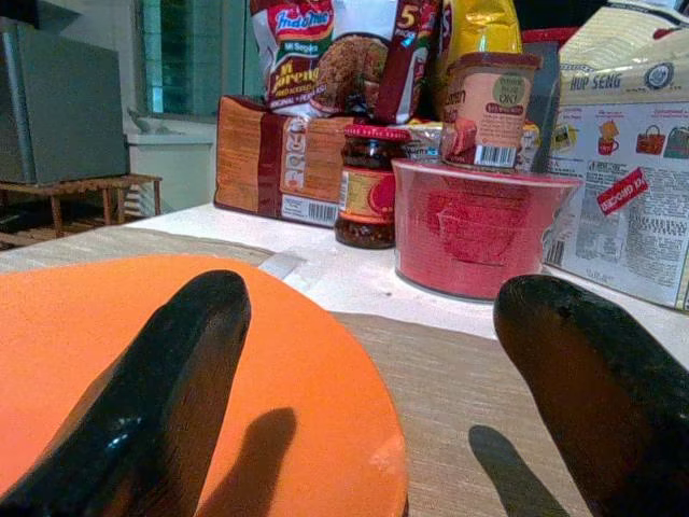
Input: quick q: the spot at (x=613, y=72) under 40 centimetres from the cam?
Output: yes
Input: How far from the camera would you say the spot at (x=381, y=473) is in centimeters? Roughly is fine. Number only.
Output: 11
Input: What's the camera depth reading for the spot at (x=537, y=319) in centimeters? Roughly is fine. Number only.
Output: 8
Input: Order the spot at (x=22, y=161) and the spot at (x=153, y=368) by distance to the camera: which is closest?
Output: spot at (x=153, y=368)
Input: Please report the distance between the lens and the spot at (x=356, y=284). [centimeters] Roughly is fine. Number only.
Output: 30
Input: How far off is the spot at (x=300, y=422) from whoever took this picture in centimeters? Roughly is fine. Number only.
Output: 13
